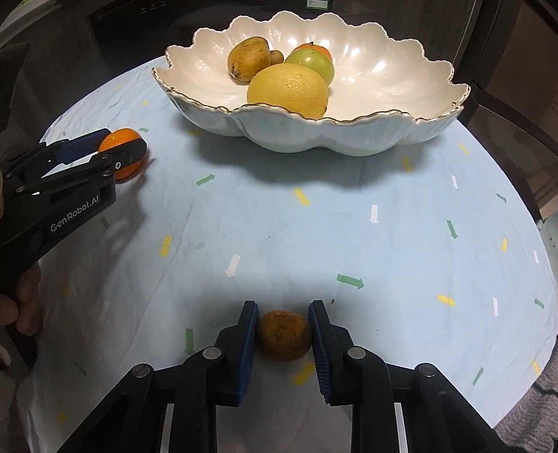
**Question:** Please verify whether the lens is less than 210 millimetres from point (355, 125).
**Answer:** yes

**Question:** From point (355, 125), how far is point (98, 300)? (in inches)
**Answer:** 7.5 inches

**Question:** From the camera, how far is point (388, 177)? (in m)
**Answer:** 0.166 metres

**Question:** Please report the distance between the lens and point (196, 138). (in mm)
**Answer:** 193 millimetres

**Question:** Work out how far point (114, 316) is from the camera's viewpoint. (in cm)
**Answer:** 11.9 centimetres

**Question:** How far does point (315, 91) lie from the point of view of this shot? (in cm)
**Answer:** 14.3 centimetres

